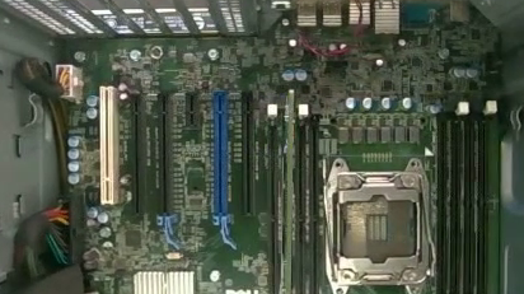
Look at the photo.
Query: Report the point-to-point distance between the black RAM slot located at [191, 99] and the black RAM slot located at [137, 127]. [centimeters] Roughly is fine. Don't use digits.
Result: five centimetres
